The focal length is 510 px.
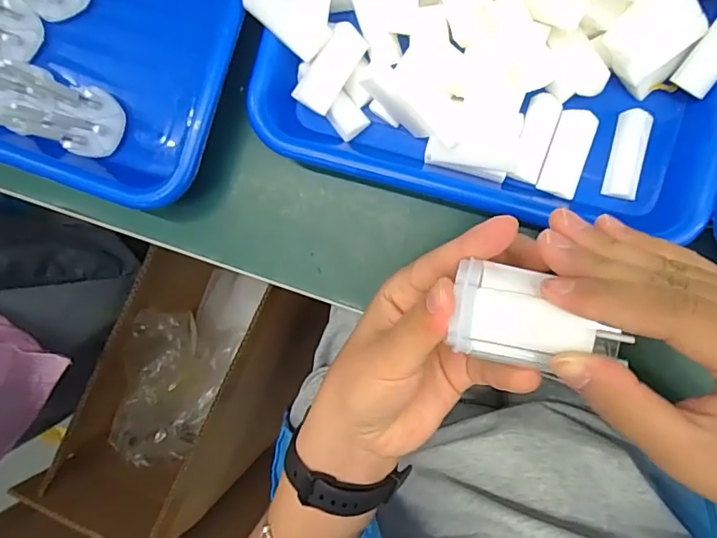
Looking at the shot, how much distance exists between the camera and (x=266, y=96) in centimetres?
27.8

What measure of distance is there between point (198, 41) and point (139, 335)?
51.4 cm

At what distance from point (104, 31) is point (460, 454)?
0.364 m

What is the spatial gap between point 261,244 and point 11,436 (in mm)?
431

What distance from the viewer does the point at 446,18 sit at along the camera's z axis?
0.821 ft

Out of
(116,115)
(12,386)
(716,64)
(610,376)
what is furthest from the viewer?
(12,386)

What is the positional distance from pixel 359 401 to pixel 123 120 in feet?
0.700

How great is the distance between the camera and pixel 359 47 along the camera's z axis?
0.271m

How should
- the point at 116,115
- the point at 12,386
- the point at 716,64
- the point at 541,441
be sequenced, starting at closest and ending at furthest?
1. the point at 716,64
2. the point at 116,115
3. the point at 541,441
4. the point at 12,386

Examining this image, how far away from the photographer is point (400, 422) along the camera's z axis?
25.1cm

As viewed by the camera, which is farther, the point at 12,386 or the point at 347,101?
the point at 12,386

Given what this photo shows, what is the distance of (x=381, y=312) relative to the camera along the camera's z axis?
9.67 inches

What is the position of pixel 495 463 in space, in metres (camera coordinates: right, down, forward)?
(0.100, 0.140, 0.360)

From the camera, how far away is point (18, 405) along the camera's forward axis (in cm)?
55.9

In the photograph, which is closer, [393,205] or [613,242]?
[613,242]

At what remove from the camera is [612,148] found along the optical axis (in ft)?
0.874

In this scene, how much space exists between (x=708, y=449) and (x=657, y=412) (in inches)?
0.80

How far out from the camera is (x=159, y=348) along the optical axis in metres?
0.764

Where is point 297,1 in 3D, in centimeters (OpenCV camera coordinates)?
(-3.0, -14.0, 26.8)

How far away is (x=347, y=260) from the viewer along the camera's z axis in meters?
0.308

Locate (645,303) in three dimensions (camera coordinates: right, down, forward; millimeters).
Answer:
(94, 11, 158)

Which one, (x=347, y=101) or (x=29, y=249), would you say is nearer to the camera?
(x=347, y=101)

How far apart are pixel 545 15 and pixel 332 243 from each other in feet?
0.549
